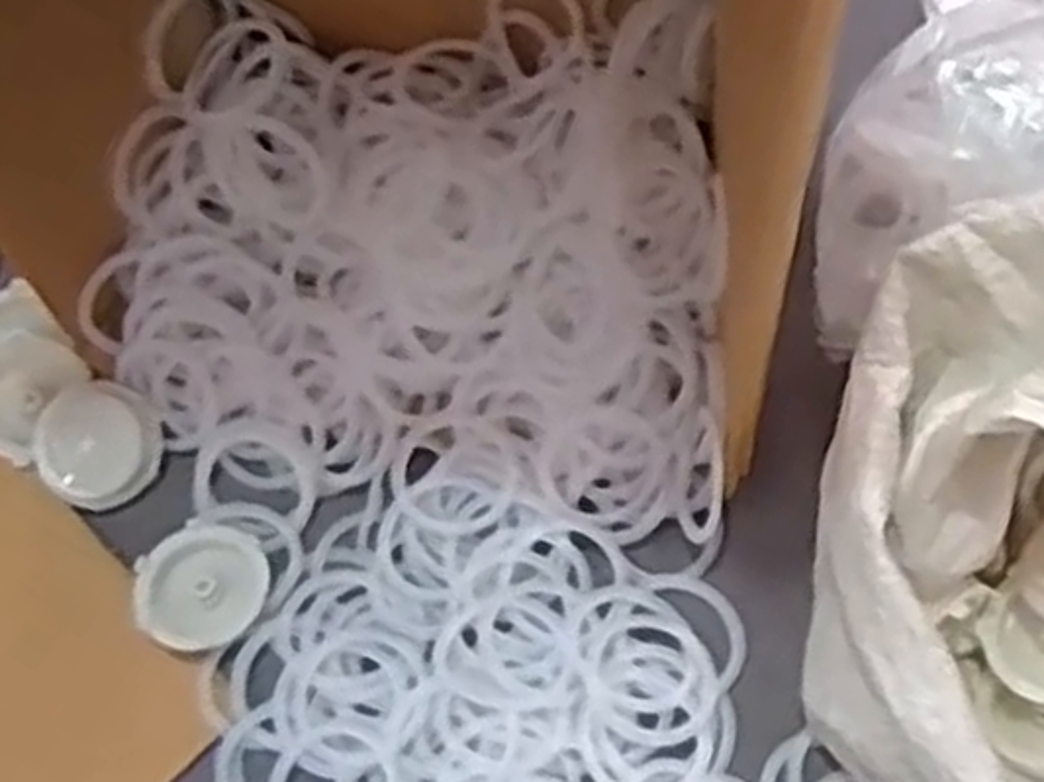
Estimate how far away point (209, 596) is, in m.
0.60
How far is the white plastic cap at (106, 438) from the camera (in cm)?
63.8
